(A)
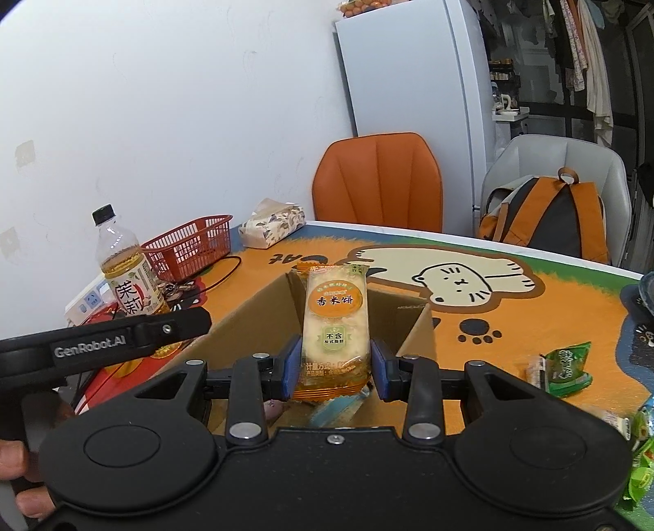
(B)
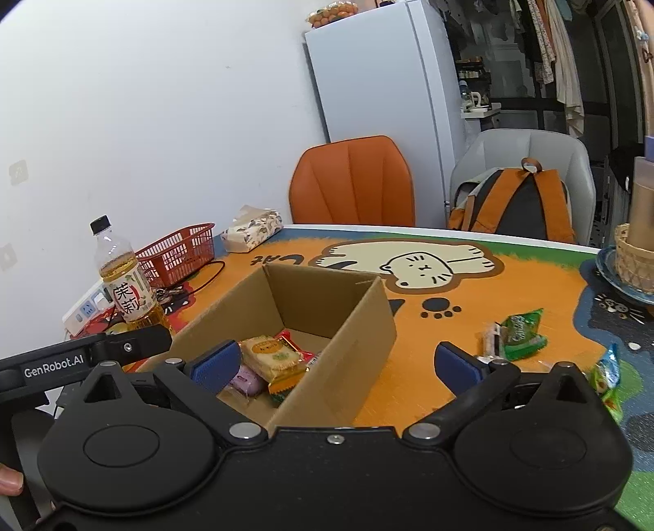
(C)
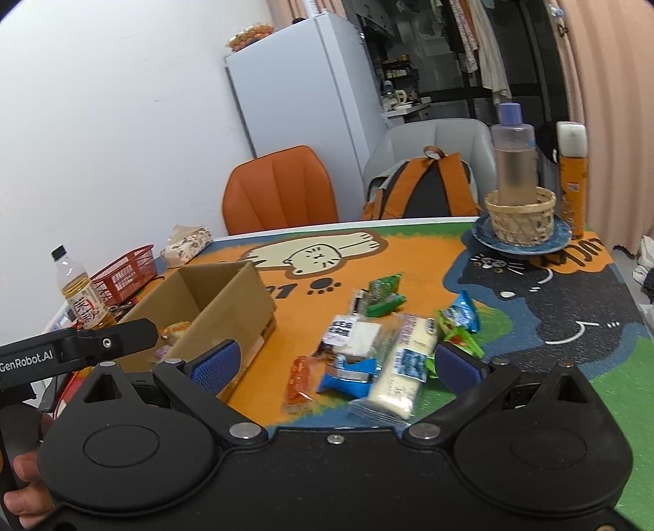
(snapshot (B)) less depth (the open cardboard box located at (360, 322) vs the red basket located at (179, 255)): the open cardboard box
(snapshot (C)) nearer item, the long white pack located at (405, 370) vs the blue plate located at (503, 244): the long white pack
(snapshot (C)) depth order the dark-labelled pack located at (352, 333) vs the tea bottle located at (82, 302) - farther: the tea bottle
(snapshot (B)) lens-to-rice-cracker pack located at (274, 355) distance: 28.3 centimeters
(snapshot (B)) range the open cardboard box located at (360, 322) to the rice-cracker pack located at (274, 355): 9.7 centimeters
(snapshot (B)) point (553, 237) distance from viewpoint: 58.9 centimeters
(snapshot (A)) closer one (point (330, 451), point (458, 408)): point (330, 451)
